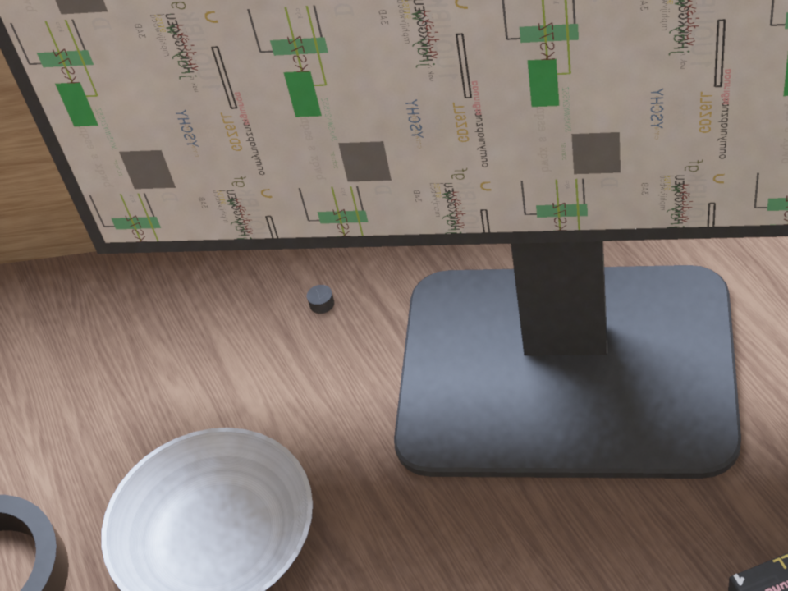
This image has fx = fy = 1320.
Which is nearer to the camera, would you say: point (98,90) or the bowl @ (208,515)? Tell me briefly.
Point (98,90) is nearer the lens.
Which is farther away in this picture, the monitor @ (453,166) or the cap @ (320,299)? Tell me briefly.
The more distant is the cap.
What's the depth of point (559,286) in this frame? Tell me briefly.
Point (559,286) sits about 32.5 inches away.
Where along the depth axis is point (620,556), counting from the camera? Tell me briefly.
It's about 31.0 inches away.
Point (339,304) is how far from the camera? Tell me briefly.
Close to 37.4 inches.
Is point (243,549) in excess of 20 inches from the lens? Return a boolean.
True
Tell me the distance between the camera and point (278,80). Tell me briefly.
Somewhere near 27.7 inches.
